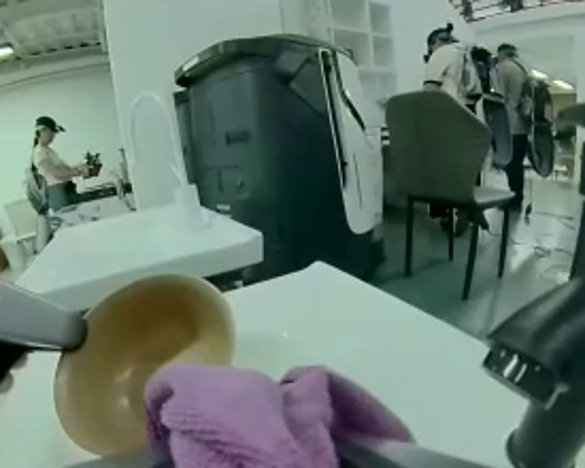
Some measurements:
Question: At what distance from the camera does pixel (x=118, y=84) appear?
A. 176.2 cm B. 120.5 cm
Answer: B

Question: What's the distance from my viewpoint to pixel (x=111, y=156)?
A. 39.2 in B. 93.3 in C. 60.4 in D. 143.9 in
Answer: D

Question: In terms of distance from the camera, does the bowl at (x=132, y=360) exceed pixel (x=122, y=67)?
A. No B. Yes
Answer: A

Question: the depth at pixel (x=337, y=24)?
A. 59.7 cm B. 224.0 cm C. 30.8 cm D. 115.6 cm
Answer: B

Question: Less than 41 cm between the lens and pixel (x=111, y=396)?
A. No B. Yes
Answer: B

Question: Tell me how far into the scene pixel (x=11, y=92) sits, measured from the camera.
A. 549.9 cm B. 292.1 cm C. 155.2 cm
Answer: B

